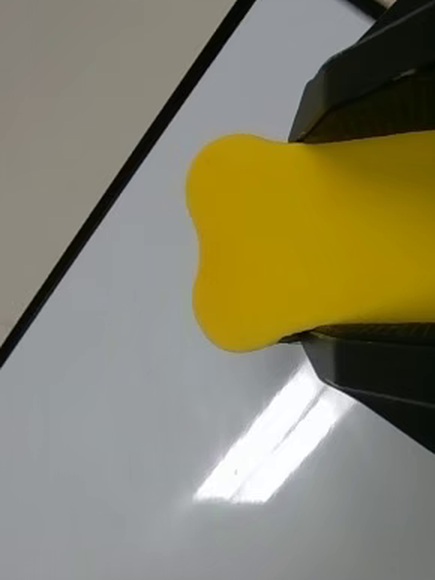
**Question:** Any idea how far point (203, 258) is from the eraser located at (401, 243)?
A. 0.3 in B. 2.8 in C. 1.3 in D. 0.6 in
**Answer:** C

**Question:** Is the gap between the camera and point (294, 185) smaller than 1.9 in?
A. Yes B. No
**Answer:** B

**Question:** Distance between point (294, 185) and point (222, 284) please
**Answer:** 0.8 in

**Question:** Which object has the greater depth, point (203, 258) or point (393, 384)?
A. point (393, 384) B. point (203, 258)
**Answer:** B

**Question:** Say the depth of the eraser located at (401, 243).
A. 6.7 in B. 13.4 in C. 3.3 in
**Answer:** C

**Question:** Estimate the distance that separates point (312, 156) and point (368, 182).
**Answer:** 0.4 in

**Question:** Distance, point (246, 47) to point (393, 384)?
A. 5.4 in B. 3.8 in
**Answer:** B

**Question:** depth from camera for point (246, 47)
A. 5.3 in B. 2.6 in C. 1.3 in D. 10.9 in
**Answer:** A

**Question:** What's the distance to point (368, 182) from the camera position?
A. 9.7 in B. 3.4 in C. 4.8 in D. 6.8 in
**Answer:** B

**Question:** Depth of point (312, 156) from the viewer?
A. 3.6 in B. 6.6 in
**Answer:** A

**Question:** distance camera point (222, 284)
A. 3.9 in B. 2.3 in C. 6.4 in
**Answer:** A

